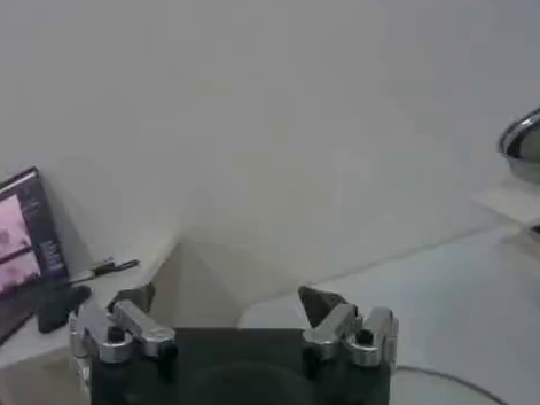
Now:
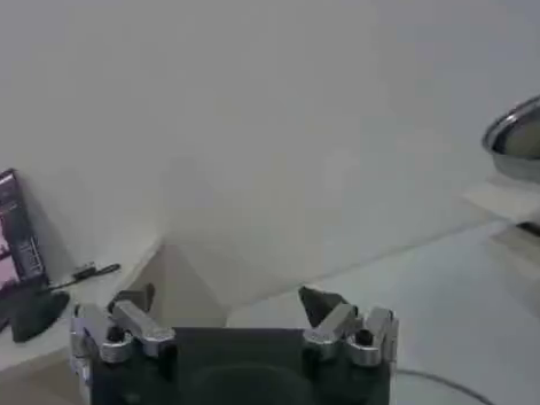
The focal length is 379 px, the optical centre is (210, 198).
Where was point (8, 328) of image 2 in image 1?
[34, 319]
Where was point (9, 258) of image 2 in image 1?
[31, 253]
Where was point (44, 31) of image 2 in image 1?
[67, 34]
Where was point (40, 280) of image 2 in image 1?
[61, 274]
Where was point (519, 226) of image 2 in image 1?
[534, 230]
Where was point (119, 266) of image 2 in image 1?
[138, 262]
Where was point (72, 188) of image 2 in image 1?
[92, 186]
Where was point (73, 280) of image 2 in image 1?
[93, 275]
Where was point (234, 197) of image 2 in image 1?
[250, 197]
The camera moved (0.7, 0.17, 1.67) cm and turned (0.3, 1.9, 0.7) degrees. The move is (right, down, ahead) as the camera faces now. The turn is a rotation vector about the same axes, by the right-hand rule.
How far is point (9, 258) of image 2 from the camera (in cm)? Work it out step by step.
In image 1: (31, 253)
Lens distortion: small
Corrected for the turn = (31, 253) rotated by (-0.3, -1.9, -0.7) degrees = (16, 258)
Parallax in x = 16 - 9 = 7 px, too small to triangulate
Estimated depth ≈ 79.4 cm
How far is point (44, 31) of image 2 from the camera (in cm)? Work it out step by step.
In image 1: (67, 34)
Lens distortion: small
Corrected for the turn = (67, 34) rotated by (-0.3, -1.9, -0.7) degrees = (51, 36)
Parallax in x = 51 - 44 = 7 px, too small to triangulate
Estimated depth ≈ 71.4 cm
